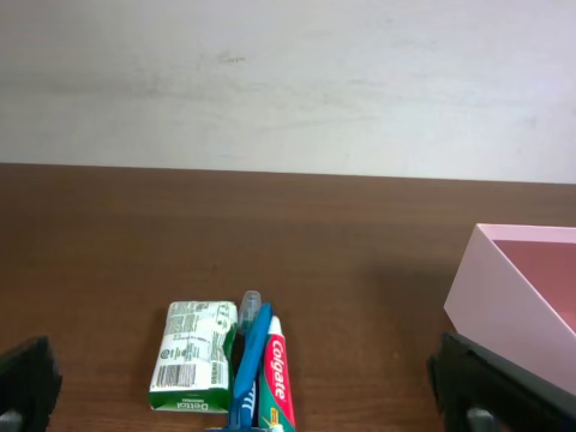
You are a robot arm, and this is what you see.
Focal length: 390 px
Distance from the fingertips to the toothpaste tube located at x=275, y=396: 7.1 inches.
